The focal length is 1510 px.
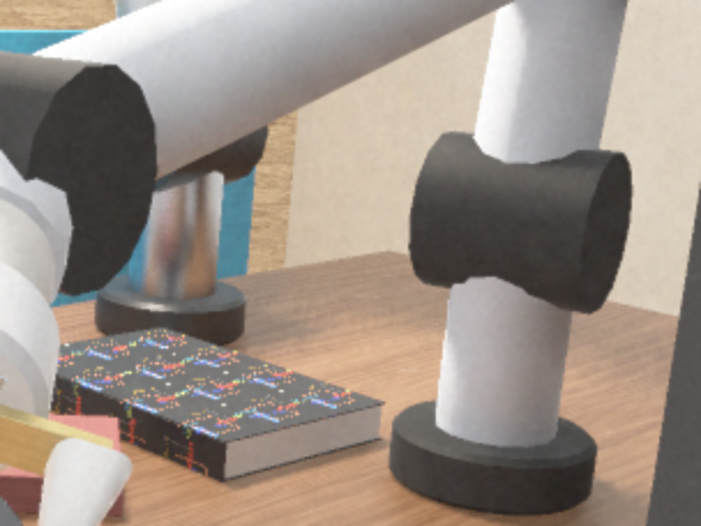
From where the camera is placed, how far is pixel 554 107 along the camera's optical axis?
2.916 feet

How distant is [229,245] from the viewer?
5.828ft

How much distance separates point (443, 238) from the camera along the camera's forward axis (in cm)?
90.0

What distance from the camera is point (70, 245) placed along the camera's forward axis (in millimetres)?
600

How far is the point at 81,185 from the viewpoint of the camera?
601 millimetres

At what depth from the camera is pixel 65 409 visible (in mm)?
998

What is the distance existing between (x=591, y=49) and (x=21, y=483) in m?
0.404

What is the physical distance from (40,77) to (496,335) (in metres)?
0.396

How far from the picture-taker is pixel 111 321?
1.198m

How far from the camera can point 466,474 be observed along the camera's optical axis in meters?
0.897

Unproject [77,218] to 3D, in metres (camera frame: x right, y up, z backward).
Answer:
(-0.109, 0.018, -0.601)

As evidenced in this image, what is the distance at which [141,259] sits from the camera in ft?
3.958

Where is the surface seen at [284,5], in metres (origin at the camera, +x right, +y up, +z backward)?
(-0.031, 0.118, -0.707)

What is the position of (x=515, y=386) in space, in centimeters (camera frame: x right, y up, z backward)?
(9.6, -7.3, -91.0)
